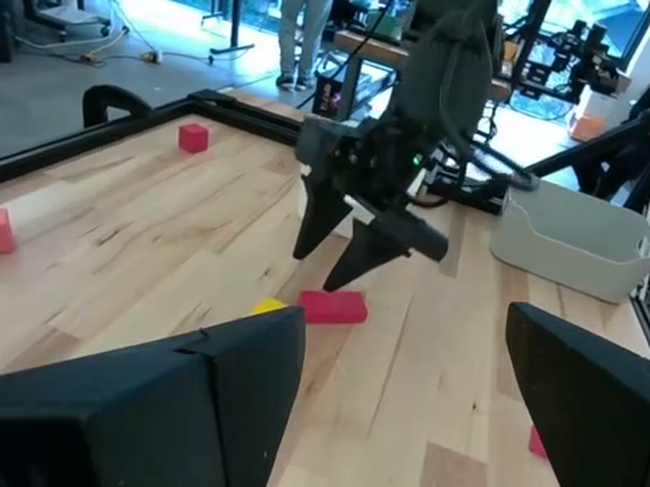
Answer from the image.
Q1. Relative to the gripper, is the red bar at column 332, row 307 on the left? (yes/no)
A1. Yes

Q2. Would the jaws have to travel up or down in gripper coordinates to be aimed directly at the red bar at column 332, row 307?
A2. down

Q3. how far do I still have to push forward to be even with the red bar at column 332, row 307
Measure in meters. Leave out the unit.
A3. 0.273

